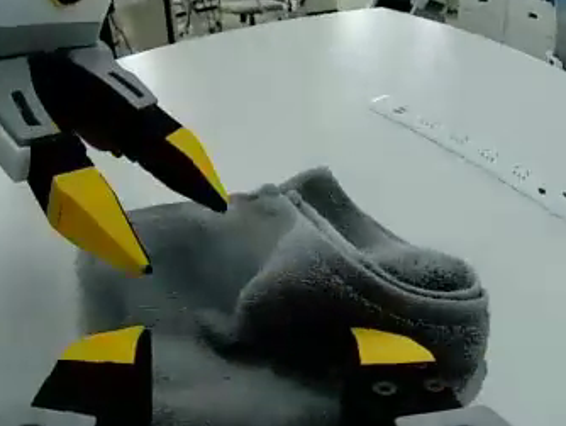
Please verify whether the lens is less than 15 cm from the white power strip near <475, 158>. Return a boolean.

false

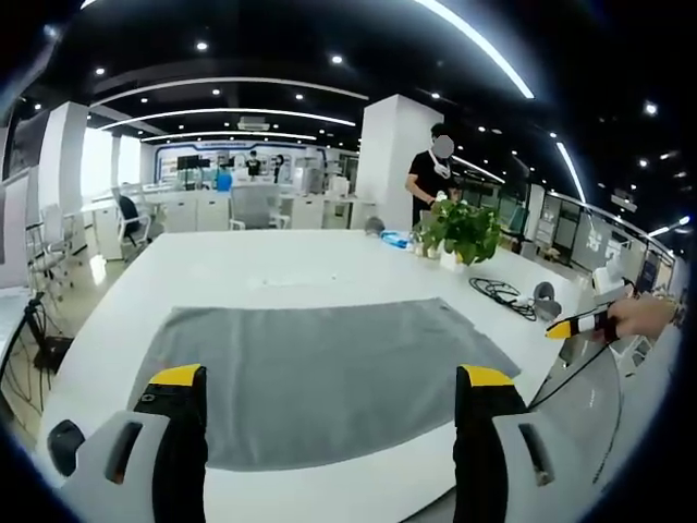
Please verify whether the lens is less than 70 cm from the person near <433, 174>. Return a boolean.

false

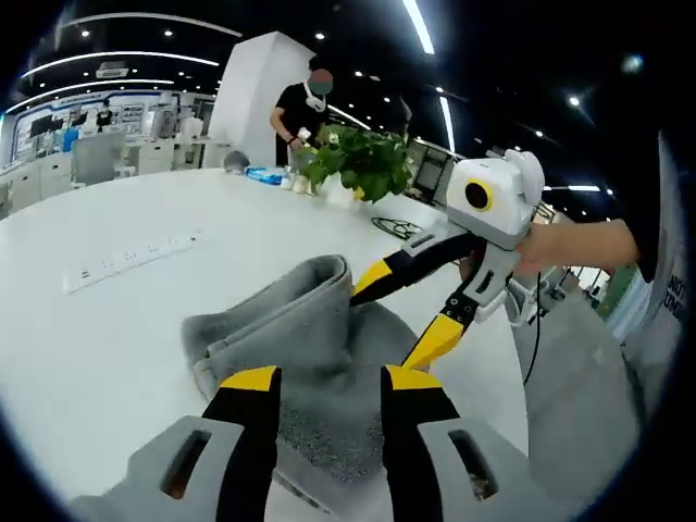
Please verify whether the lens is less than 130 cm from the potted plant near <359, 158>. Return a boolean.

true

